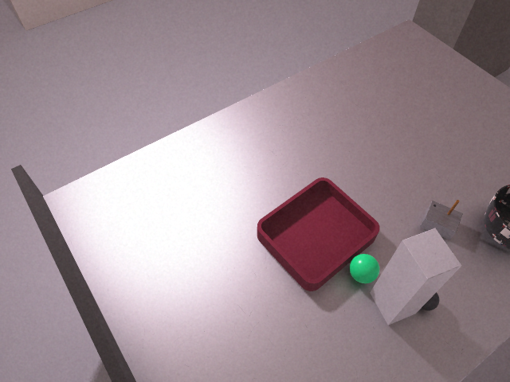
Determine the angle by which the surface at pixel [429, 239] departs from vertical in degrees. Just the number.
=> 90
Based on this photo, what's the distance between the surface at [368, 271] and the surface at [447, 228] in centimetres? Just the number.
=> 20.8
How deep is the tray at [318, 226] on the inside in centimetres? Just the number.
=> 3.1
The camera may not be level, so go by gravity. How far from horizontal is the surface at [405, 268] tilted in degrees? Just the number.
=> 90
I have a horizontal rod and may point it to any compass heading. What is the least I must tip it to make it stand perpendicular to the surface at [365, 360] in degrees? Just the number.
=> 90
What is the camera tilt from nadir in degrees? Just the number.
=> 34
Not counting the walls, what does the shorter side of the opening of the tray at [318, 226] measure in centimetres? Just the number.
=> 16.0
